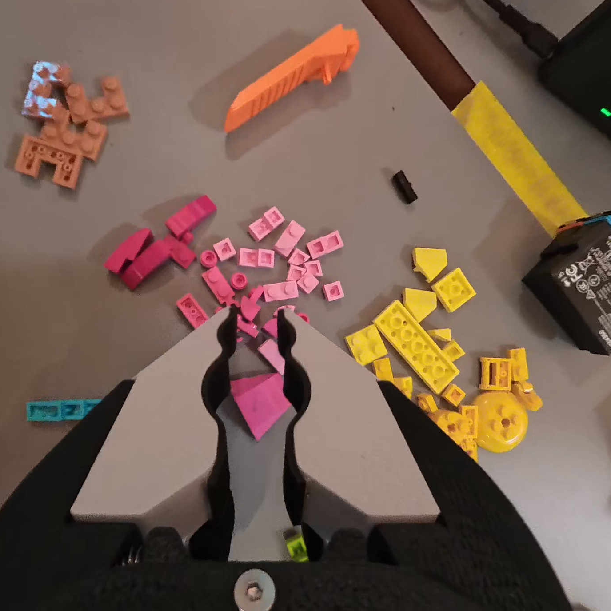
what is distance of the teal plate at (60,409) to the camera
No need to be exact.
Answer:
Approximately 13 centimeters
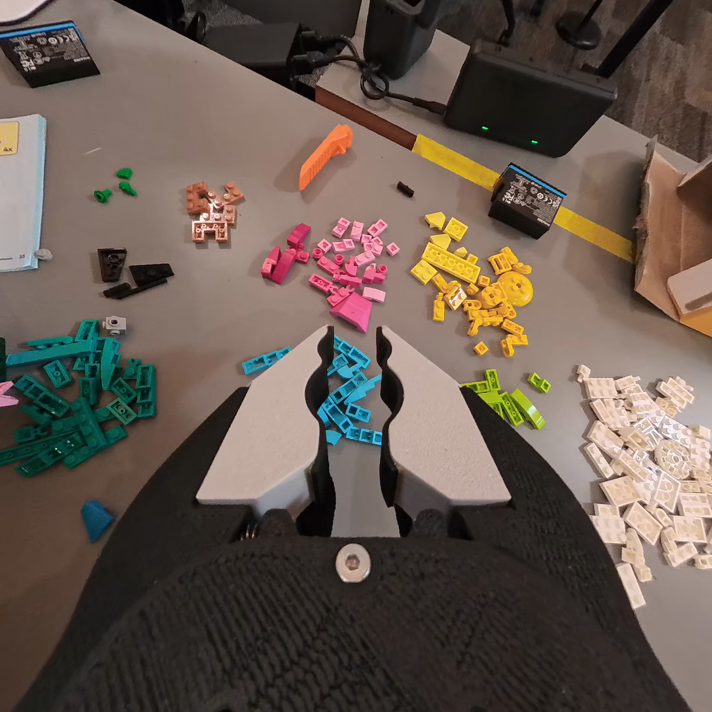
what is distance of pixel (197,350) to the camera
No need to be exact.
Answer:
Approximately 20 centimeters
